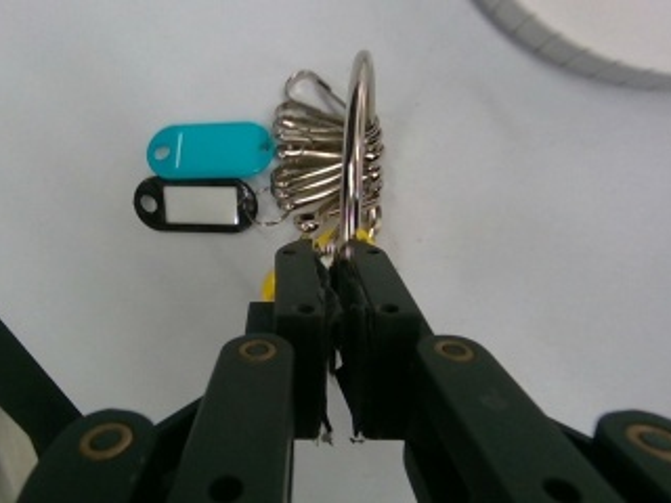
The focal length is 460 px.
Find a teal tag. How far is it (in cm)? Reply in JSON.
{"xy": [219, 149], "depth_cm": 16.6}
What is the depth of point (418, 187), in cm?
16.9
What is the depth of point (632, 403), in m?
0.171
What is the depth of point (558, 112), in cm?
16.1
